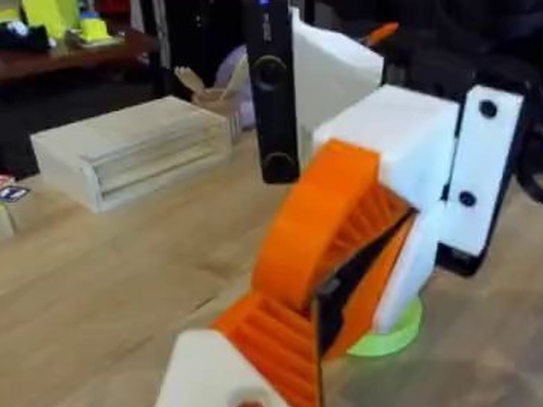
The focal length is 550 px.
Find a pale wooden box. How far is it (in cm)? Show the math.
Location: (128, 152)
Edge pixels: (43, 179), (228, 127)
Span in the image = √((228 − 43)² + (179 − 127)²) = 192 px
True span ≈ 21.6 cm
Distance = focal length × true span ÷ span in the image = 550 × 21.6 ÷ 192 = 61.9 cm
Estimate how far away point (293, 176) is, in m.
0.380
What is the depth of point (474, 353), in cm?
41.7
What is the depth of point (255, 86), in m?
0.338
